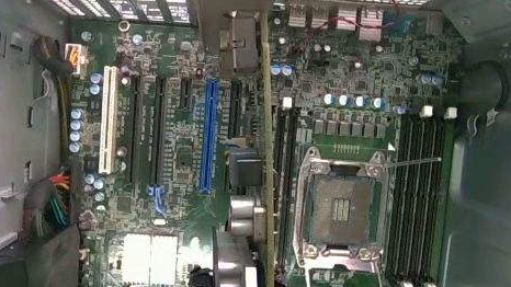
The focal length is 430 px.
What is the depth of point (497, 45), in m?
0.300
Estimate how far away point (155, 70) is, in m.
0.354
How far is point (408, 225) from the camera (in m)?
0.363
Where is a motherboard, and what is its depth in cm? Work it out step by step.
Position in the image: (166, 126)
Endpoints: (81, 167), (447, 170)
Span in the image = sqrt((447 - 81)**2 + (170 - 167)**2) = 366 px
Real span ~ 30.6 cm
Depth = focal length * real span / span in the image = 430 * 30.6 / 366 = 36.0 cm
